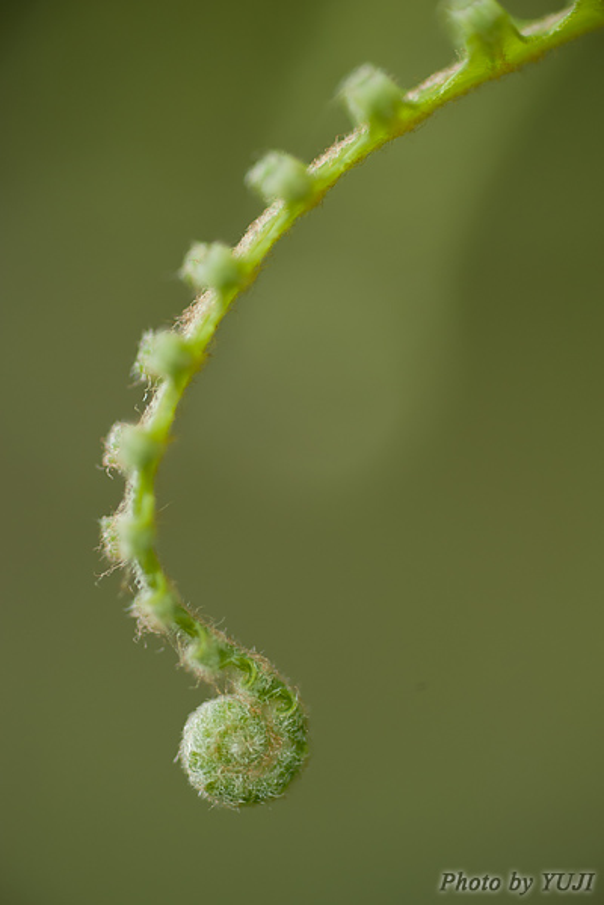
Operator: Quick check: width of the fuzzy green sphere at (242,750)?
Robot: Approximately 1.1cm.
